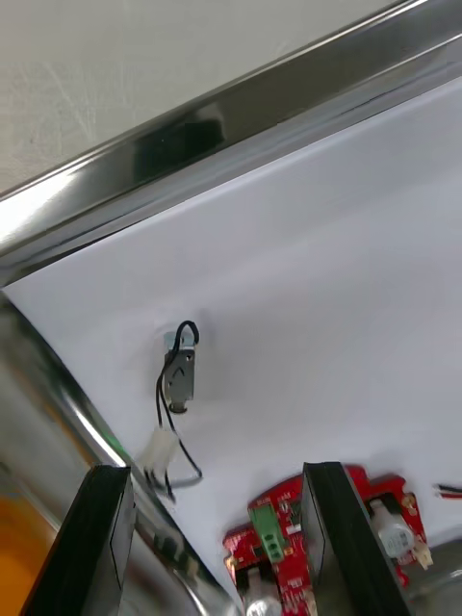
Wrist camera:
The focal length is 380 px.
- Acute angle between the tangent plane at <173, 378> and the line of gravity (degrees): 80
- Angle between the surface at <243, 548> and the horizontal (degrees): 10
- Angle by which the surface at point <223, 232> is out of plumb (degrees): 90
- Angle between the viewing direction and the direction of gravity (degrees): 22
